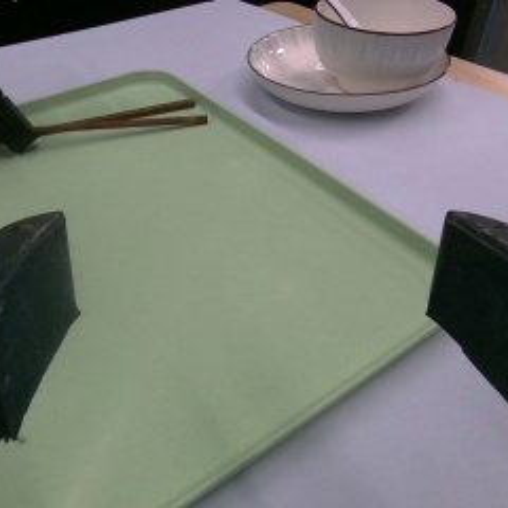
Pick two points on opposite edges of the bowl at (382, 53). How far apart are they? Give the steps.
Physical size ≈ 10.2 cm
Edge pixels: (316, 46), (445, 46)
Size in pixels = 445 − 316 = 129 px
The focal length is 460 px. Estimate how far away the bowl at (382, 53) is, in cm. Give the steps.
Distance from the camera = focal length × physical size / size in pixels = 460 × 10.2 / 129 = 36.4 cm
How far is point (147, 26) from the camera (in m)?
0.618
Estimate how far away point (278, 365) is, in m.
0.216
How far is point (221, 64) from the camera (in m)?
0.501
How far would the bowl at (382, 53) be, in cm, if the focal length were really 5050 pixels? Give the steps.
Distance from the camera = focal length × physical size / size in pixels = 5050 × 10.2 / 129 = 399.3 cm
